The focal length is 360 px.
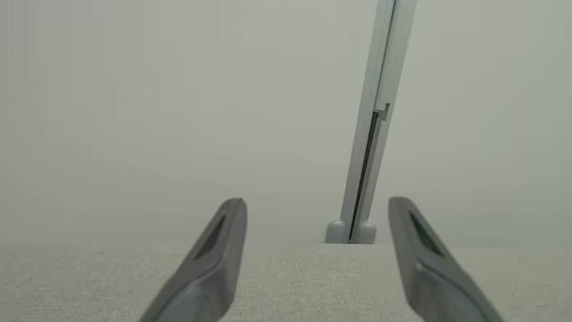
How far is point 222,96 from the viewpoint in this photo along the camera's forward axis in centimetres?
67.1

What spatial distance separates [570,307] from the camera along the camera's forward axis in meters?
0.333

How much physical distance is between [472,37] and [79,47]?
694mm

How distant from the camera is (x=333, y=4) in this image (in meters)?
0.633

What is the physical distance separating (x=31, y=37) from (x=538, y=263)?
0.830 meters

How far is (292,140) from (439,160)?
1.060 feet

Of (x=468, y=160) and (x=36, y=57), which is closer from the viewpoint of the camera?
(x=36, y=57)

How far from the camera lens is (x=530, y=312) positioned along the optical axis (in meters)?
0.320

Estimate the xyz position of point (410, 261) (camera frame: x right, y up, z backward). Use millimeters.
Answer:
(29, -23, -79)

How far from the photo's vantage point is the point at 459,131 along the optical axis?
28.74 inches

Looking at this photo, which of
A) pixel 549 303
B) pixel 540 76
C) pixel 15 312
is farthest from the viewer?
pixel 540 76

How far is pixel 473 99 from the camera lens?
70.7 cm

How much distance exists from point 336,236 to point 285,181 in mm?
176

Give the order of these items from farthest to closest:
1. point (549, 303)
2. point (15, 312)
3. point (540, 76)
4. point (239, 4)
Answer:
point (540, 76) → point (239, 4) → point (549, 303) → point (15, 312)

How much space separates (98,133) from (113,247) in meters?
0.333

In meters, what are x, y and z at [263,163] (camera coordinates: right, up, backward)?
(-0.042, -0.005, -0.721)

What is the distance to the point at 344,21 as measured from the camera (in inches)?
25.34

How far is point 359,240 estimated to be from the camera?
31.36 inches

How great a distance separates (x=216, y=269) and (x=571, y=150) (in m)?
0.970

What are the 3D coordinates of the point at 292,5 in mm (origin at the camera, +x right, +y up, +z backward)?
(13, 264, -628)

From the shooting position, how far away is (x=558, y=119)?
73.7cm

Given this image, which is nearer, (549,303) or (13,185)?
(549,303)

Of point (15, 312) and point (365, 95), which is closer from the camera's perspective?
point (15, 312)
